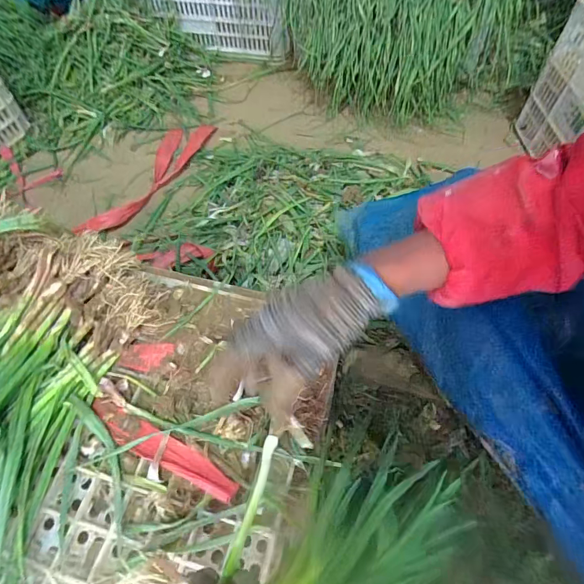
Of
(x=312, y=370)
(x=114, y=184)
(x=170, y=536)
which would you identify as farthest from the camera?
(x=114, y=184)

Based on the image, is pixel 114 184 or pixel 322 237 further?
pixel 114 184

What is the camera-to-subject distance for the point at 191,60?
4.156ft

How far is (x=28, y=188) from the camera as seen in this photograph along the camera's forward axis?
3.519 ft

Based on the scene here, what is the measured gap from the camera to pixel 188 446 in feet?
1.40

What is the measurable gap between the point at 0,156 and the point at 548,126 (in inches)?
60.60

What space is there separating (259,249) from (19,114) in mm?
889

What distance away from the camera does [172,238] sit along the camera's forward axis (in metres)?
0.94

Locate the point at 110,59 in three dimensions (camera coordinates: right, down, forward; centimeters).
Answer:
(-53.8, -69.1, 116.5)

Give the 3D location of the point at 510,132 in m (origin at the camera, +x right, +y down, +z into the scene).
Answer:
(0.624, -0.456, 1.122)

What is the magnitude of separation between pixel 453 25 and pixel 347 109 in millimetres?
338

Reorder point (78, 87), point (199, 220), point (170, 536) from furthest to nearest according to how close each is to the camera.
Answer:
point (78, 87)
point (199, 220)
point (170, 536)

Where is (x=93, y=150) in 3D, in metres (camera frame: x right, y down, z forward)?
(-0.579, -0.413, 1.143)

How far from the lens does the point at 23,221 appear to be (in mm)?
459

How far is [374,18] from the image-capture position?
97.7 centimetres

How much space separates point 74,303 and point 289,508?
34.0 cm

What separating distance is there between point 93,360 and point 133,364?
4.6 cm

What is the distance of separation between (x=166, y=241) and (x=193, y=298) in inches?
18.47

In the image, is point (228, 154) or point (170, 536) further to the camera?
point (228, 154)

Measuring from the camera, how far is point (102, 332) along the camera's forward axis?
462 mm

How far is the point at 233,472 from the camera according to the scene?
410mm

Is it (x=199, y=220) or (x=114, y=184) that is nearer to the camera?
(x=199, y=220)

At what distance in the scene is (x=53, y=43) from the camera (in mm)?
1178
